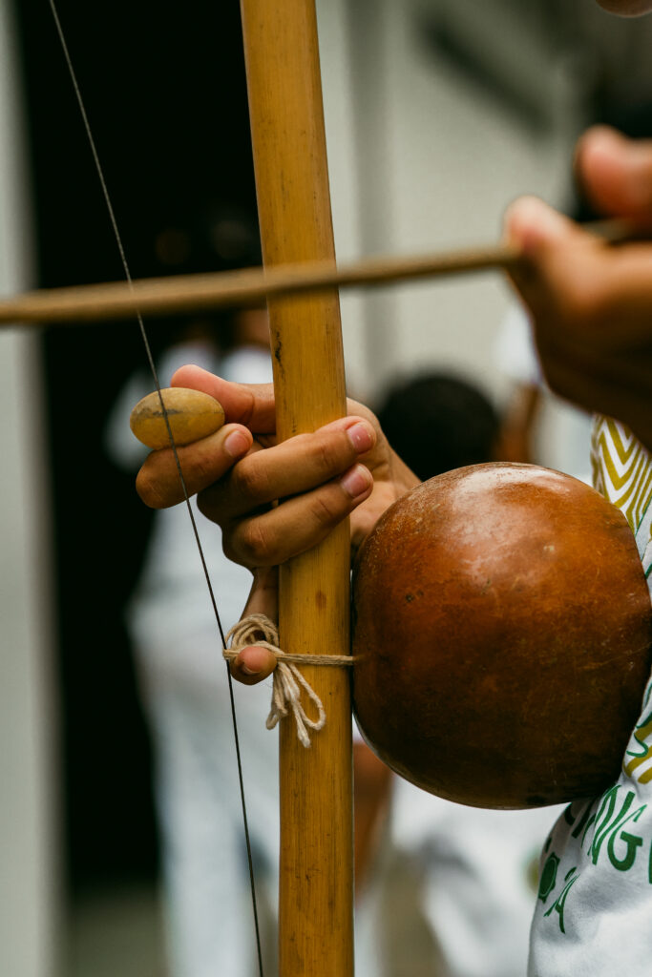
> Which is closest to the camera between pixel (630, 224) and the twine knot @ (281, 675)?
Pixel (630, 224).
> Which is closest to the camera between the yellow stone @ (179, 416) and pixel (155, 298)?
Pixel (155, 298).
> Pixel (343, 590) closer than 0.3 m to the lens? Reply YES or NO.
NO.
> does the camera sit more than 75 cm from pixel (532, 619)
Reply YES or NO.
NO.
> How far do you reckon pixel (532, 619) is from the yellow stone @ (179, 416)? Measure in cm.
13.5 cm.
